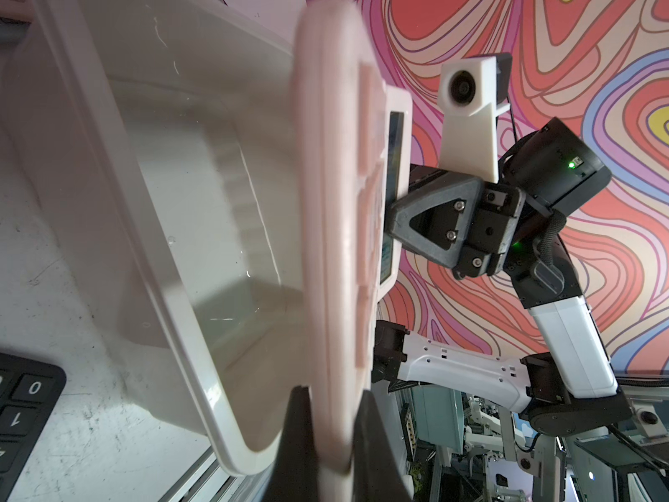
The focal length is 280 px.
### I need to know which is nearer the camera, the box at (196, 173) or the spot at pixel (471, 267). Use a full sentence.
Between the spot at pixel (471, 267) and the box at (196, 173), the nearer to the camera turns out to be the spot at pixel (471, 267).

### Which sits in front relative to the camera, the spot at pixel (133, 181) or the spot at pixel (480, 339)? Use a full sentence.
Comparing the spot at pixel (133, 181) with the spot at pixel (480, 339), the nearer to the camera is the spot at pixel (133, 181).

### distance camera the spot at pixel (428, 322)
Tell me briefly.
The depth of the spot at pixel (428, 322) is 29.8 inches.

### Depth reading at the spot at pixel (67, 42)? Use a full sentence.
The spot at pixel (67, 42) appears at a camera distance of 5.1 inches.

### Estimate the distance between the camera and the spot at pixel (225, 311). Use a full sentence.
The range from the camera to the spot at pixel (225, 311) is 13.7 inches.

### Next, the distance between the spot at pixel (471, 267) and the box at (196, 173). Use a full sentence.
The box at (196, 173) lies at a distance from the spot at pixel (471, 267) of about 12.0 inches.

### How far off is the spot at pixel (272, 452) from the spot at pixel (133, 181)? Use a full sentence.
The 3D distance between the spot at pixel (133, 181) and the spot at pixel (272, 452) comes to 7.1 inches.

